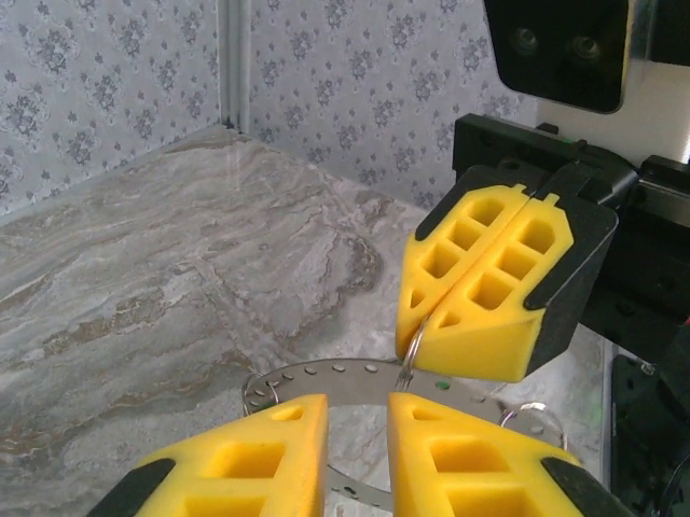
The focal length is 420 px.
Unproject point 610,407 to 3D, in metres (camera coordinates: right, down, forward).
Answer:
(0.281, 0.160, 0.451)

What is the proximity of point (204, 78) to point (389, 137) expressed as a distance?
352mm

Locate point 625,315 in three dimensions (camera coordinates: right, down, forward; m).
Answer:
(0.101, 0.020, 0.153)

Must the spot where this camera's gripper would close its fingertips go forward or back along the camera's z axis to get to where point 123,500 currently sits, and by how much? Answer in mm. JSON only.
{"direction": "back", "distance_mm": 38}

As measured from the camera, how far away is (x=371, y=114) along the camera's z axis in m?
0.733

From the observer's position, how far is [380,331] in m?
0.482

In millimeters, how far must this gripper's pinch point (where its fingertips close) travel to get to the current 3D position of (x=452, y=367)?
49

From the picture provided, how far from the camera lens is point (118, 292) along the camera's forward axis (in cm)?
45.9

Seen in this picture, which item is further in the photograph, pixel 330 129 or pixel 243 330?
pixel 330 129

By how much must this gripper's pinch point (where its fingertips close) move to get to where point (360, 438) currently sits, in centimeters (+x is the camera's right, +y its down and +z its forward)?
(0.8, 12.8, 28.9)

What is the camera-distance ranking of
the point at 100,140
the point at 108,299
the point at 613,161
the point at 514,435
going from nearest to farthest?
the point at 514,435 → the point at 613,161 → the point at 108,299 → the point at 100,140

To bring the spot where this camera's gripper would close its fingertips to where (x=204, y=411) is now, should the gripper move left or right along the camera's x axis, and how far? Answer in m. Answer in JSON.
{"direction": "left", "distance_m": 0.132}

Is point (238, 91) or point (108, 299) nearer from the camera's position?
point (108, 299)

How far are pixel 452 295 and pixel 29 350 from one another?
0.428m

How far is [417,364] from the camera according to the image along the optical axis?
13.1 centimetres

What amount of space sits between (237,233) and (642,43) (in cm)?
51.4

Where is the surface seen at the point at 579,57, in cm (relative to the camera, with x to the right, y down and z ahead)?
(6.4, -5.6, 11.6)

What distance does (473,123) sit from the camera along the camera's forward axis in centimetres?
16.6

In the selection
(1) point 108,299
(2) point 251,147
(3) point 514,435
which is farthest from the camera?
(2) point 251,147

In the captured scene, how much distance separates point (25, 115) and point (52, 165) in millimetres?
73

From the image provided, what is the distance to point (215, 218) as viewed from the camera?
0.583m

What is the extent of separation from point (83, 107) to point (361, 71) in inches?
16.47

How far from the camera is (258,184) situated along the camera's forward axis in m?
0.663

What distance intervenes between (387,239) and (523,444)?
0.548 m

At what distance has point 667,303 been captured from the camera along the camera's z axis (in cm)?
14.2

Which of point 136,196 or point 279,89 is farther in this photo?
point 279,89

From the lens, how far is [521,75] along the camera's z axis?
5.35 inches
